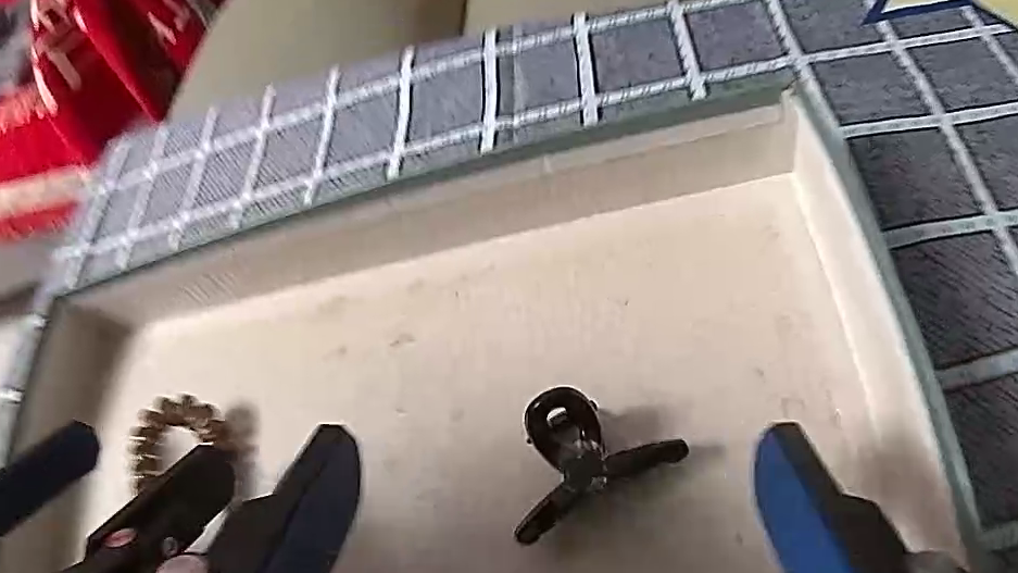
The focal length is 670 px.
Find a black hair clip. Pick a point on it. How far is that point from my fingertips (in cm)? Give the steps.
Where the fingertips would meet: at (559, 448), depth ≈ 12.9 cm
Black hair clip: at (563, 426), depth ≈ 15.0 cm
Ahead = object depth − fingertip depth = 15.0 − 12.9 = 2.1 cm
Right of the fingertips ≈ 0.1 cm
Down from the fingertips ≈ 0.1 cm
Distance = √(ahead² + right² + down²) = √(2.1² + 0.1² + 0.1²) = 2.1 cm
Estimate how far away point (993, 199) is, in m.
0.169
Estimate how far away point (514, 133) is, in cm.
24.3
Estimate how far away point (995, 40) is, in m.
0.202
